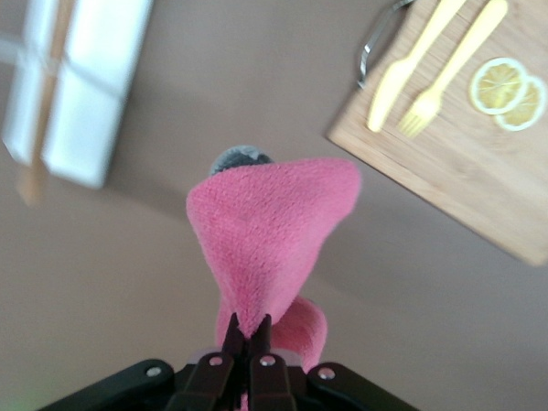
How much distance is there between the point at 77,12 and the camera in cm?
34.3

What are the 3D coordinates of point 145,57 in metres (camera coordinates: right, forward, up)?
(-0.137, 0.381, 0.159)

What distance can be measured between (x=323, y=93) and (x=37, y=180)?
0.348 metres

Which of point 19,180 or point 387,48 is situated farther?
point 19,180

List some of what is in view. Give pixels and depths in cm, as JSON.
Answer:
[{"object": "cloth", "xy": [270, 223], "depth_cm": 15.4}]

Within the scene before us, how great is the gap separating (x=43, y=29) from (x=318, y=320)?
38.2 centimetres

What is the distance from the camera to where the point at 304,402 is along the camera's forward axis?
0.107 metres

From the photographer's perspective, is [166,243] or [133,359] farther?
[133,359]

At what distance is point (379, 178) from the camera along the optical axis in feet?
1.415

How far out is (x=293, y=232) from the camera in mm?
156

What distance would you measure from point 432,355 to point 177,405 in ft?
1.720

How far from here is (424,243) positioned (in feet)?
1.504

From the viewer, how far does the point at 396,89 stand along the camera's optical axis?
38.3 cm

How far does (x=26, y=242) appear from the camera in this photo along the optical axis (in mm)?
436

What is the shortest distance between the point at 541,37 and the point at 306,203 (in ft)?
1.269

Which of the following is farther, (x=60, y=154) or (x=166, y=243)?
(x=166, y=243)

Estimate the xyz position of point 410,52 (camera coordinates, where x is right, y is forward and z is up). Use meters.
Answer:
(0.143, 0.374, 0.160)

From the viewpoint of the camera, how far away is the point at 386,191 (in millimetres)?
436
